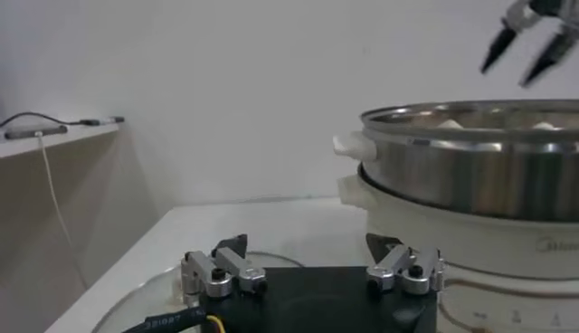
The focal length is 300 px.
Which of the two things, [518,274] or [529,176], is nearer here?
[529,176]

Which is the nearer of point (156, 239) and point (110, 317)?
point (110, 317)

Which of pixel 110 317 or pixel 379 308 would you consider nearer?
pixel 379 308

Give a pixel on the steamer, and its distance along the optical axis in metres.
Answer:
(470, 154), 0.243 metres

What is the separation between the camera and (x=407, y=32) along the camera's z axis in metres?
0.601

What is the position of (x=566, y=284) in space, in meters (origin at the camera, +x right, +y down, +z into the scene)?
(0.231, 0.097, 0.249)

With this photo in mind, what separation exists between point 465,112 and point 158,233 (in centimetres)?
58.8

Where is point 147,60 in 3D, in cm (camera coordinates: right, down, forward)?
(-31.3, -23.6, 63.8)

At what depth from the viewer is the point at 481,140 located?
0.775ft

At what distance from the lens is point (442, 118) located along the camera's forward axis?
0.469 m

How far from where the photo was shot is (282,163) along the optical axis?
69.0 cm

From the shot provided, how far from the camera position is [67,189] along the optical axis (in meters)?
0.723

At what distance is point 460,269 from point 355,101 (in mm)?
441

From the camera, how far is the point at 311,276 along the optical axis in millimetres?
166

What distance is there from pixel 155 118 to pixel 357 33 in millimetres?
479

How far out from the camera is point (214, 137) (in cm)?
67.9

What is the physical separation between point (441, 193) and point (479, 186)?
0.102 ft

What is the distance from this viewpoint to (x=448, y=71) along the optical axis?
0.621 metres
